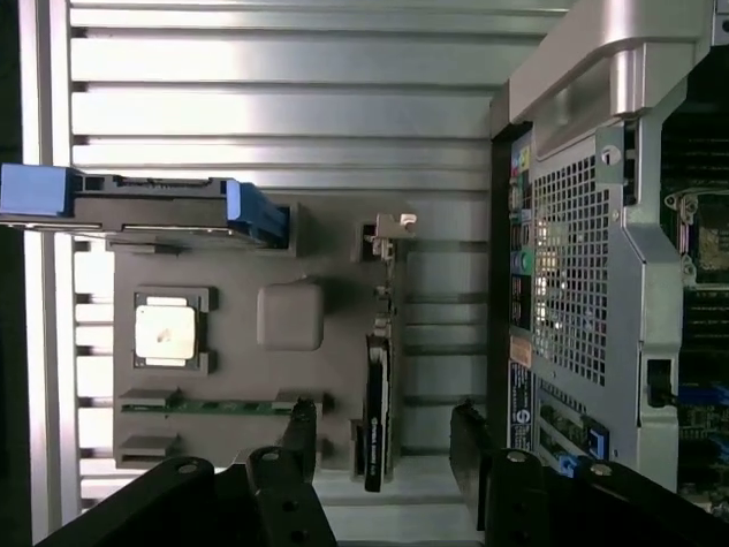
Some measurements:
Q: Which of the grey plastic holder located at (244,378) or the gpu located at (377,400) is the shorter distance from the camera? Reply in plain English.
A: Depth-wise, of the grey plastic holder located at (244,378) and the gpu located at (377,400), the nearer is the gpu.
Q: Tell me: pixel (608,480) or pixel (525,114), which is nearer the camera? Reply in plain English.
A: Looking at pixel (608,480) and pixel (525,114), the camera sits closer to pixel (608,480).
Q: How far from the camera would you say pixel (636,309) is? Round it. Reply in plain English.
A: The depth of pixel (636,309) is 19 centimetres.
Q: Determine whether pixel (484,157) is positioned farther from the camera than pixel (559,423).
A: Yes
